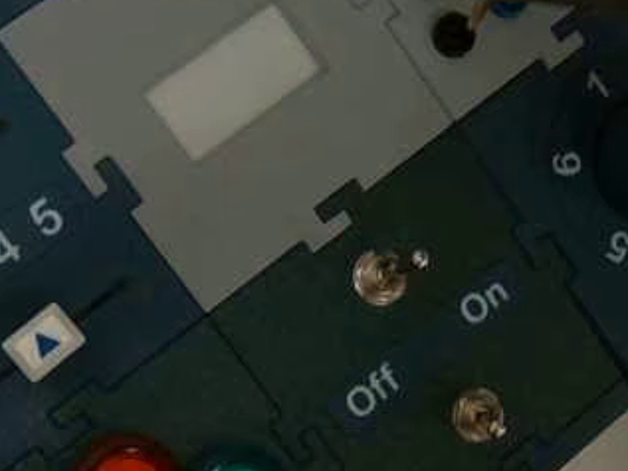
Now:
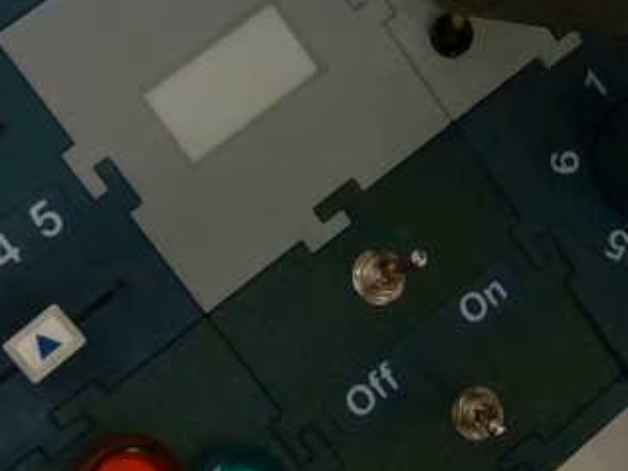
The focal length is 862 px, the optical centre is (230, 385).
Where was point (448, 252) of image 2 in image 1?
[449, 253]
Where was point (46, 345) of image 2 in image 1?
[45, 344]
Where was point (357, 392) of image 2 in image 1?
[357, 393]
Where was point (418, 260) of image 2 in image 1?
[420, 261]
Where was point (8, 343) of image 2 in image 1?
[7, 341]
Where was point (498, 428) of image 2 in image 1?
[498, 430]
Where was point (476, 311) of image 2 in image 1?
[477, 313]
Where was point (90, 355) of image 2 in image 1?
[89, 354]
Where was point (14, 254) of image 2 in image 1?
[14, 252]
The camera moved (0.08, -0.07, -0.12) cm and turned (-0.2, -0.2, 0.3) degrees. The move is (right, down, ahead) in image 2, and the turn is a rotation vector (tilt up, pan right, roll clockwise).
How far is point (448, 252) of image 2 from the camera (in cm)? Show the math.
Match in image 1: (449, 253)
Lens distortion: small
Corrected for the turn = (449, 253) rotated by (0.2, 0.2, -0.3) degrees = (452, 249)
Shift in x = 452 - 448 = 4 px, too small to triangulate
Depth ≈ 26.9 cm
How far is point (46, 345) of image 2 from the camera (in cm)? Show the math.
Match in image 1: (45, 344)
Lens distortion: small
Corrected for the turn = (45, 344) rotated by (0.2, 0.2, -0.3) degrees = (48, 342)
Shift in y = 342 - 345 = -3 px, too small to triangulate
Depth ≈ 23.2 cm
